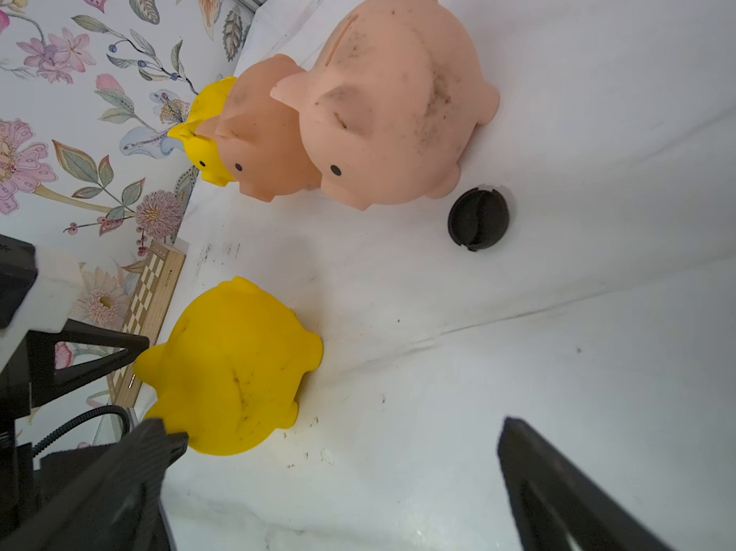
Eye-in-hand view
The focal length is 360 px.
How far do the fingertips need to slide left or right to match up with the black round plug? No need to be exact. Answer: 0.08 metres to the right or so.
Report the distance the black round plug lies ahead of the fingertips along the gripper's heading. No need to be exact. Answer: 0.13 metres forward.
